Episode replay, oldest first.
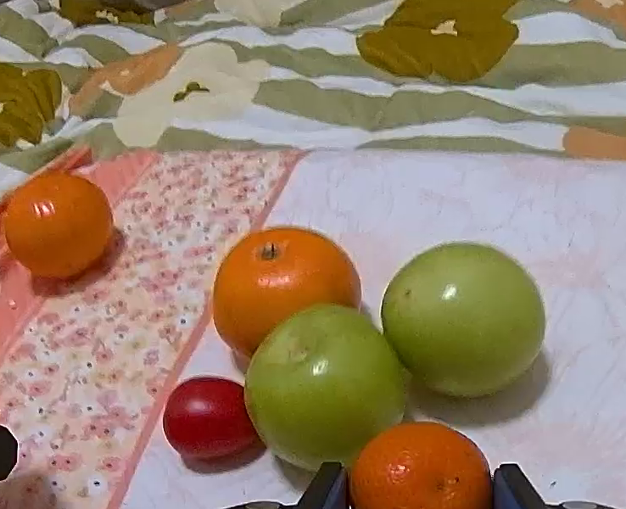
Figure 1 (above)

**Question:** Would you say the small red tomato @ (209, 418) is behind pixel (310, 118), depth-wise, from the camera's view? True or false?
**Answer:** false

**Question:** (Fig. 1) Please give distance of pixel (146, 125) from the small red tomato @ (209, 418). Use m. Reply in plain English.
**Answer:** Straight-line distance, pixel (146, 125) to the small red tomato @ (209, 418): 0.775 metres.

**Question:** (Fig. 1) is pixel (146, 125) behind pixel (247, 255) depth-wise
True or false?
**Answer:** true

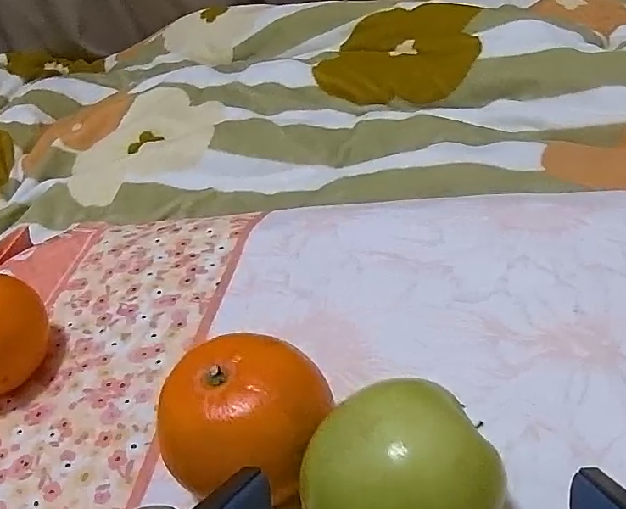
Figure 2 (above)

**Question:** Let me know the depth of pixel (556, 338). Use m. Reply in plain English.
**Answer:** The image puts pixel (556, 338) at a depth of 0.222 metres.

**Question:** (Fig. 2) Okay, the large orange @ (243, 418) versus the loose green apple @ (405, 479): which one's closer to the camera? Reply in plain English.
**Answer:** Measured from the camera, the closer of the large orange @ (243, 418) and the loose green apple @ (405, 479) is the loose green apple.

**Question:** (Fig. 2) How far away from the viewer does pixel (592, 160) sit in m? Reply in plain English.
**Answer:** Looking through the camera, pixel (592, 160) is about 0.611 metres away.

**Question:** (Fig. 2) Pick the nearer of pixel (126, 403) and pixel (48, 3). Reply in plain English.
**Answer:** Measured from the camera, the closer of pixel (126, 403) and pixel (48, 3) is pixel (126, 403).

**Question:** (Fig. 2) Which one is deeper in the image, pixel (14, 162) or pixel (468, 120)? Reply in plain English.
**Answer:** Between pixel (468, 120) and pixel (14, 162), the object deeper in the scene is pixel (14, 162).

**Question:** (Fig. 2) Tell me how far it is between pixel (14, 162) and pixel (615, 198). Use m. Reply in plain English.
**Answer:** A string stretched from pixel (14, 162) to pixel (615, 198) would measure 1.018 metres.

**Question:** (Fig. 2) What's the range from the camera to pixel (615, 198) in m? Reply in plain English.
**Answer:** From where the picture was taken, pixel (615, 198) is about 0.282 metres away.

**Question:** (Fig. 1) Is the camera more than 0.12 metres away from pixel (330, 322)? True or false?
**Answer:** true

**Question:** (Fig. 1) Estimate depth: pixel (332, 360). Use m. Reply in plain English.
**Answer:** The image puts pixel (332, 360) at a depth of 0.190 metres.

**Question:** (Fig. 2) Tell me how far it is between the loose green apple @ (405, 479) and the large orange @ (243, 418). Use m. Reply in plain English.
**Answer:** The actual distance between the loose green apple @ (405, 479) and the large orange @ (243, 418) is close to 0.057 metres.

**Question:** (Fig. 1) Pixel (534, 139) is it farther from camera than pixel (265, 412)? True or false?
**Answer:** true

